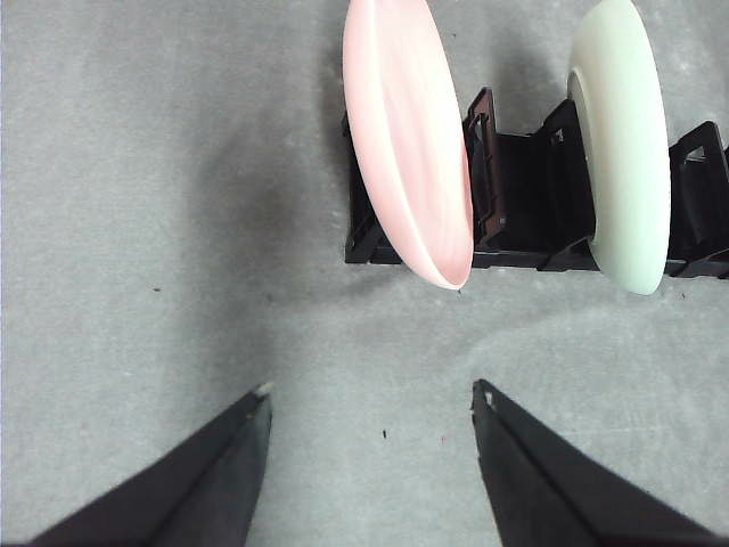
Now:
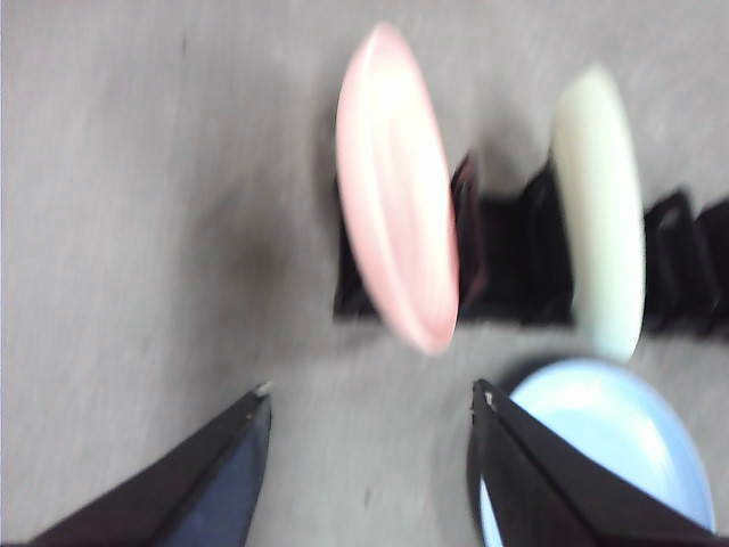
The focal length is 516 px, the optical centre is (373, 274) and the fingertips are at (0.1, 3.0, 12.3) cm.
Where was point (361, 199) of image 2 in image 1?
[373, 145]
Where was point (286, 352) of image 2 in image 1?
[299, 294]
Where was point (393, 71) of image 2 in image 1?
[400, 8]
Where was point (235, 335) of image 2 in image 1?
[246, 280]
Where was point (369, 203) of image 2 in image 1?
[381, 148]
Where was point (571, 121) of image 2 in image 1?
[593, 49]
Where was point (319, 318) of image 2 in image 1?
[331, 260]
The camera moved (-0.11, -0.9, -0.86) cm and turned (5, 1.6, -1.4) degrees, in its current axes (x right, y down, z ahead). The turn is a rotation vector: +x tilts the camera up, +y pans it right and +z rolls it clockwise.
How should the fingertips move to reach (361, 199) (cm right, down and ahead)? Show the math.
In image 1: (373, 145)
Lens distortion: small
Corrected for the turn = (373, 145) rotated by (-5, -1.6, 1.4) degrees = (361, 192)
Disparity in y = 192 − 199 = -7 px, too small to triangulate
Estimated depth ≈ 25.2 cm
Right of the camera = (x − centre x) × depth / focal length = (361 − 373) × 25.2 / 516 = -0.6 cm
Down from the camera = (y − centre y) × depth / focal length = (199 − 274) × 25.2 / 516 = -3.7 cm
From the fingertips = (right, down, depth) − fingertips = (-0.6, -3.7, 25.2) − (0.1, 3.0, 12.3) = (-0.7, -6.7, 12.9) cm
Would closing now pinch that exact spot? no
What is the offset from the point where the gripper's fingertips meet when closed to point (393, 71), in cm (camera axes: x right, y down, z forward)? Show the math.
In image 1: (400, 8)
Lens distortion: small
Corrected for the turn = (400, 8) rotated by (-5, -1.6, 1.4) degrees = (390, 63)
Disparity in y = 63 − 71 = -8 px, too small to triangulate
Estimated depth ≈ 32.8 cm
Right of the camera = (x − centre x) × depth / focal length = (393 − 373) × 32.8 / 516 = 1.3 cm
Down from the camera = (y − centre y) × depth / focal length = (71 − 274) × 32.8 / 516 = -12.9 cm
From the fingertips = (right, down, depth) − fingertips = (1.3, -12.9, 32.8) − (0.1, 3.0, 12.3) = (1.2, -15.9, 20.5) cm
Would closing now pinch that exact spot? no
